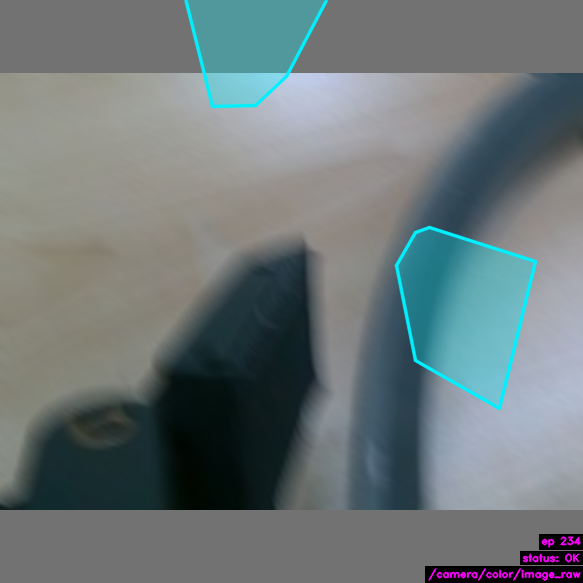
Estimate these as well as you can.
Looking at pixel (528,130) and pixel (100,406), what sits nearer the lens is pixel (100,406).
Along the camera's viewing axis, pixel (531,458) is 12.8 cm out.
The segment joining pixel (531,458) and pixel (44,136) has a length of 13.9 cm.
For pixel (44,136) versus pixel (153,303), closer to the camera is pixel (153,303).
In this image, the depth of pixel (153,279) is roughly 15.7 cm.
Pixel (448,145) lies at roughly 16.9 cm from the camera.
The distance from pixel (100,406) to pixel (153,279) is 8.3 cm.
